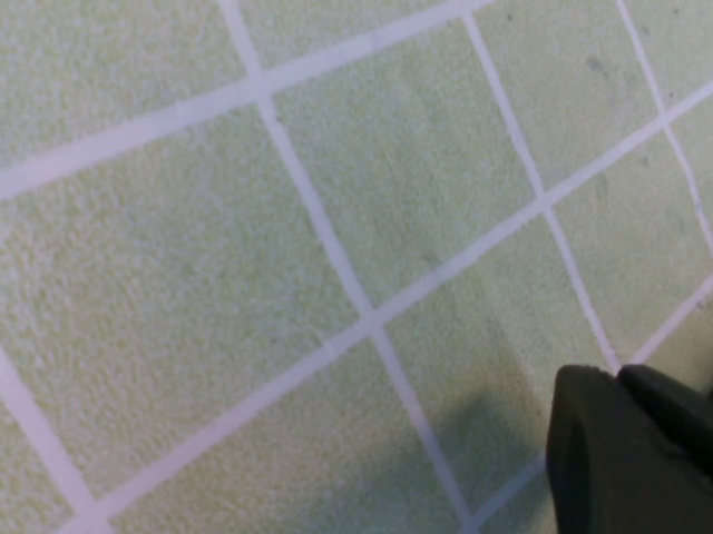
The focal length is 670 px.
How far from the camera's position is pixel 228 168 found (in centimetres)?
9.8

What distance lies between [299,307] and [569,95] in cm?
7.8

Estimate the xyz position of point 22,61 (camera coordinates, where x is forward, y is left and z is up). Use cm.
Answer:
(8.5, 4.1, 2.7)

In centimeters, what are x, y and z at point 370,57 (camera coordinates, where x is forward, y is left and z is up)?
(11.4, -0.3, 3.7)

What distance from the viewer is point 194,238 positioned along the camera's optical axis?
0.308 feet

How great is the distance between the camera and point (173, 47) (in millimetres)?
95

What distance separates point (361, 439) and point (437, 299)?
0.03 metres

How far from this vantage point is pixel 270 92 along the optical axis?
0.337 feet

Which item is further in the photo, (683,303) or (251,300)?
(683,303)

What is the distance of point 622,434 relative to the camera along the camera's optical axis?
0.09 meters

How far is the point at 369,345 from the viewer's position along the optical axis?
0.11 meters

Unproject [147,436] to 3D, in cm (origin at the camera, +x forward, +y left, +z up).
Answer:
(8.8, 2.6, -2.1)

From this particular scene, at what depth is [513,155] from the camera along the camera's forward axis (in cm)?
13.0

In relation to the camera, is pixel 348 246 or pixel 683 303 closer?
pixel 348 246

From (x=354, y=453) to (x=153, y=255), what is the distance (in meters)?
0.04

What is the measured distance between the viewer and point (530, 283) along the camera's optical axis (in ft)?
0.42

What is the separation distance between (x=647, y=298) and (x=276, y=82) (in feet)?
0.31

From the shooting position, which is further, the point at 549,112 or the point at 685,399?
the point at 549,112

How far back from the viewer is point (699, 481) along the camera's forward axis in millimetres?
78
